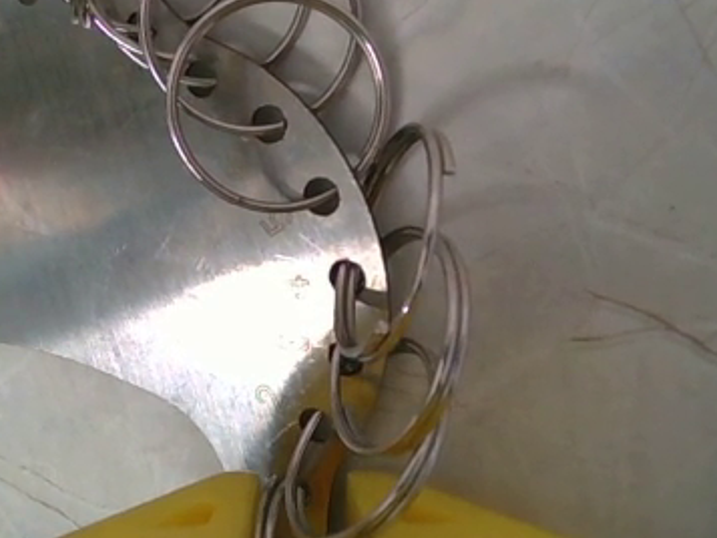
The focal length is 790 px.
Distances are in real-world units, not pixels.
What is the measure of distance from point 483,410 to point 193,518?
0.105 ft

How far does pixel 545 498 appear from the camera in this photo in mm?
86

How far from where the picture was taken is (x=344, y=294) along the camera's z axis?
0.087 metres

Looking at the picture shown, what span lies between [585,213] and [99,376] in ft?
0.222

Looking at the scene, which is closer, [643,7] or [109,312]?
[643,7]

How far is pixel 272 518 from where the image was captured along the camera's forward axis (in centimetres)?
9.2

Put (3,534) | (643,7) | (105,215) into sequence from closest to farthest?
1. (643,7)
2. (105,215)
3. (3,534)

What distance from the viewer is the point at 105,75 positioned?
93 mm

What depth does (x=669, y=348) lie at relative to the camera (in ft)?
0.253

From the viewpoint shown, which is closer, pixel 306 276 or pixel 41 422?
pixel 306 276

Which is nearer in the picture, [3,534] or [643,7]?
[643,7]

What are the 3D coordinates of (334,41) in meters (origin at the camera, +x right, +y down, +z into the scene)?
(-0.003, -0.024, 0.081)

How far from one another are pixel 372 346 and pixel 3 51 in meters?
0.061

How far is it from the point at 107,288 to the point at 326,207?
35 mm

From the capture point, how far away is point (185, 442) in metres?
0.104

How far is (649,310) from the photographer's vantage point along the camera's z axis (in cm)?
7.7

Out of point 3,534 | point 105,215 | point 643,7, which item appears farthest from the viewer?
point 3,534

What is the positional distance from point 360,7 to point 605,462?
2.05 inches

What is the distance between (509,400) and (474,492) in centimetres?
1.2

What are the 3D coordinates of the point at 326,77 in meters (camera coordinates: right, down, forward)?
(-0.003, -0.020, 0.083)

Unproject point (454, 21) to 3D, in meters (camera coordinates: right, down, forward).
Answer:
(0.009, -0.024, 0.076)

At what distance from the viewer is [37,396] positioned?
11.3 centimetres

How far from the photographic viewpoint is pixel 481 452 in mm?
87
